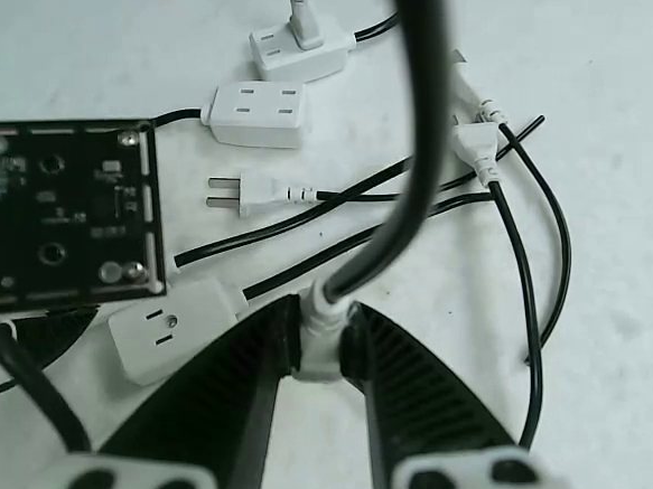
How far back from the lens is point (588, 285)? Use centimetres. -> Approximately 22.4 centimetres
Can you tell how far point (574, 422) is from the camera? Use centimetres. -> Approximately 20.1 centimetres
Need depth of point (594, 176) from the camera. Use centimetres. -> Approximately 24.7 centimetres
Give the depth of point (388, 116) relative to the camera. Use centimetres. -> Approximately 27.1 centimetres
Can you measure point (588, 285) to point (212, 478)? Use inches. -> Approximately 7.9 inches
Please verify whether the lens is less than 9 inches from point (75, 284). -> Yes
